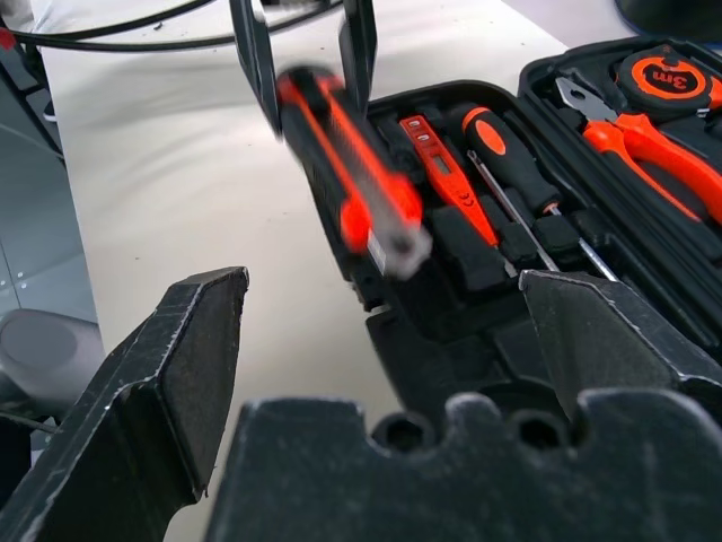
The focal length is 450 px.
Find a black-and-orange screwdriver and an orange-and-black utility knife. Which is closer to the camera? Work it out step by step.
Black-and-orange screwdriver: pixel (447, 177), depth ≈ 24.7 cm
Orange-and-black utility knife: pixel (372, 200), depth ≈ 15.0 cm
Comparison: 15.0 < 24.7
Closer to the camera: orange-and-black utility knife
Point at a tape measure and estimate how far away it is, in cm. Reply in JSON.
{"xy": [660, 81], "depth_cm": 27.9}
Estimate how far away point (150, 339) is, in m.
0.06
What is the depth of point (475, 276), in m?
0.21
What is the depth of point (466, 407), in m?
0.05
